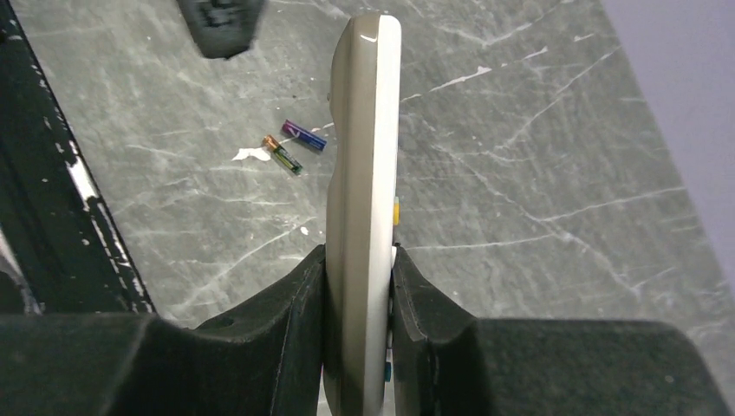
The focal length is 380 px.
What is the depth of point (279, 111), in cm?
35.6
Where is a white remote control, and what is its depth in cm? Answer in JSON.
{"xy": [364, 172], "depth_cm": 10.6}
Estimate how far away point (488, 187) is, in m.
0.44
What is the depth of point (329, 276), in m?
0.12
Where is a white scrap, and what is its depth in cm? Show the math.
Pixel: (251, 154)
Edge pixels: (237, 153), (269, 153)
Apparent size = 269 − 237 = 32 px
Actual size ≈ 2.8 cm
Distance = focal length × actual size / apparent size = 380 × 2.8 / 32 = 33.2 cm
